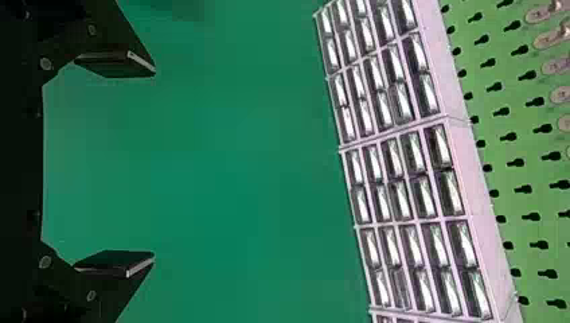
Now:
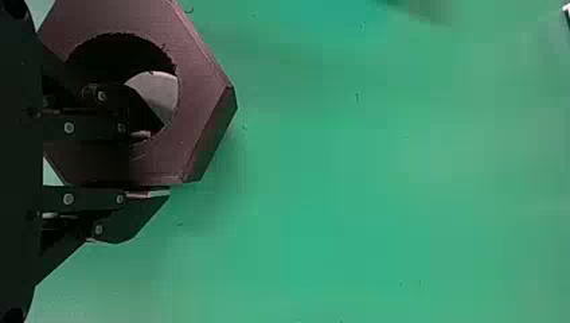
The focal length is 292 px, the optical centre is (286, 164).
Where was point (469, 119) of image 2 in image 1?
[221, 96]
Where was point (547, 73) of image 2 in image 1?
[291, 63]
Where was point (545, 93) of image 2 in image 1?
[288, 77]
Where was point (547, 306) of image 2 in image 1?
[277, 215]
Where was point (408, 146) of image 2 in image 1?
[162, 116]
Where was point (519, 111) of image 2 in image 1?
[265, 90]
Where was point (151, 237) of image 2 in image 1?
out of view
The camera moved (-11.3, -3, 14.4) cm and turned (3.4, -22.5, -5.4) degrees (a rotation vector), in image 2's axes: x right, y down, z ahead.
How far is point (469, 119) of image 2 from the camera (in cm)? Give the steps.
Match in image 1: (221, 96)
Lens distortion: small
Without the rotation = (221, 96) rotated by (-3.4, 22.5, 5.4) degrees = (343, 114)
Disparity in x = 343 - 469 = -126 px
Pixels from centre = 343 - 286 = 57 px
Depth = (focal length * move right - pixels from centre * move ahead) / disparity = (292 * (-11.3) - 57 * 14.4) / (-126) = (-3299.6 - 820.8) / (-126) = -4120.4 / (-126) = 32.7 cm
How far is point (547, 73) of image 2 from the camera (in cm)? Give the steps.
Match in image 1: (291, 63)
Lens distortion: small
Without the rotation = (291, 63) rotated by (-3.4, 22.5, 5.4) degrees = (421, 80)
Disparity in x = 421 - 547 = -126 px
Pixels from centre = 421 - 286 = 135 px
Depth = (focal length * move right - pixels from centre * move ahead) / disparity = (292 * (-11.3) - 135 * 14.4) / (-126) = (-3299.6 - 1944) / (-126) = -5243.6 / (-126) = 41.6 cm
